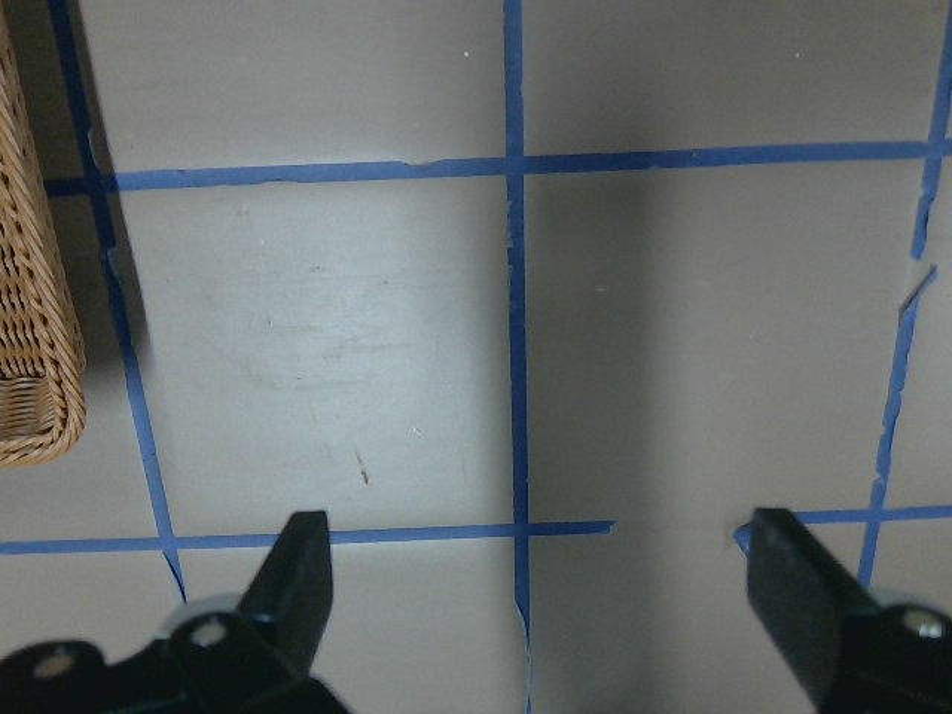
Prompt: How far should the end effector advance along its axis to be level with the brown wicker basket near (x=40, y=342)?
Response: 20.8 centimetres

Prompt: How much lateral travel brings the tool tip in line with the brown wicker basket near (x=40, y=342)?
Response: 25.4 centimetres to the left

